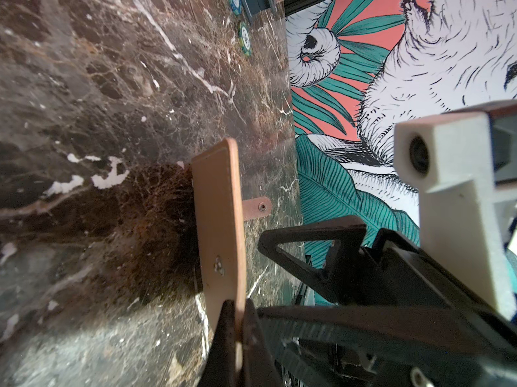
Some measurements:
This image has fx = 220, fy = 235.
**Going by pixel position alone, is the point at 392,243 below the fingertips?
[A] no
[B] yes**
[A] no

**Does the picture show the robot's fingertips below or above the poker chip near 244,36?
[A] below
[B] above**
[A] below

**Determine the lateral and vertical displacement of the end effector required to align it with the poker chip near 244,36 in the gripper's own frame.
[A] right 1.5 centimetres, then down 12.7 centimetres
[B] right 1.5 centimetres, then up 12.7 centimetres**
[B] right 1.5 centimetres, then up 12.7 centimetres

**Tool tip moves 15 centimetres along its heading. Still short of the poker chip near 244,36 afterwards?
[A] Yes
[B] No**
[A] Yes

